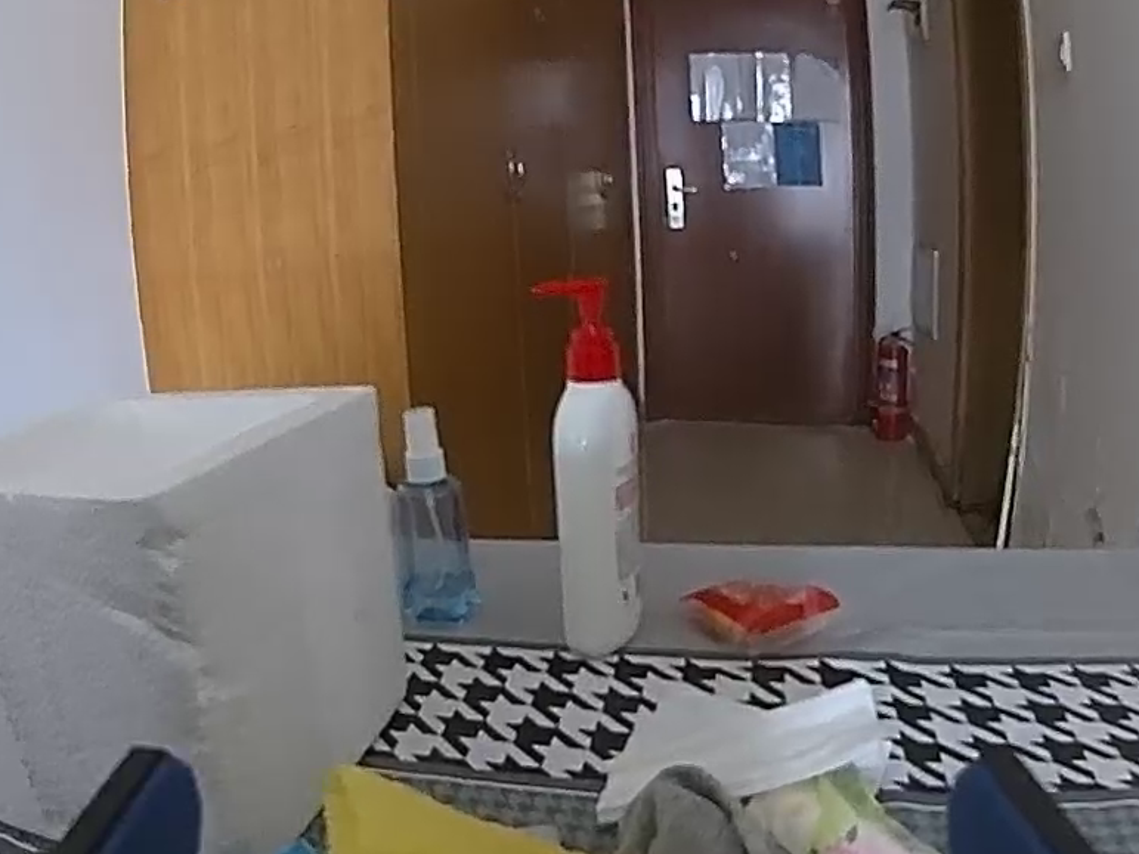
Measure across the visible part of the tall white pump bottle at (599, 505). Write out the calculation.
Actual span: about 20.1 cm
Edges: (579, 277), (612, 652)
Span in pixels = sqrt((612 - 579)^2 + (652 - 277)^2) = 376 px
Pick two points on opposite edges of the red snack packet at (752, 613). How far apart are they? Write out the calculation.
Actual span: about 8.2 cm
Edges: (685, 611), (828, 617)
Span in pixels = sqrt((828 - 685)^2 + (617 - 611)^2) = 143 px
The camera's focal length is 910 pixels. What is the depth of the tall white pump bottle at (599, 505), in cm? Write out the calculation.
Depth = focal length * actual span / span in pixels = 910 * 20.1 / 376 = 48.6 cm
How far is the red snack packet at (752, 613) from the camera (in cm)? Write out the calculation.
Depth = focal length * actual span / span in pixels = 910 * 8.2 / 143 = 52.2 cm
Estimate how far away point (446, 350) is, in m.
1.75
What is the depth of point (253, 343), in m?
1.62
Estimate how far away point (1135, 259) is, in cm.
127.6
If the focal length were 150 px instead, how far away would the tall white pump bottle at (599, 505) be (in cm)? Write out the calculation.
Depth = focal length * actual span / span in pixels = 150 * 20.1 / 376 = 8.0 cm
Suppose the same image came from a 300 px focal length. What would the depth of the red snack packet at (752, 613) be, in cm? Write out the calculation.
Depth = focal length * actual span / span in pixels = 300 * 8.2 / 143 = 17.2 cm
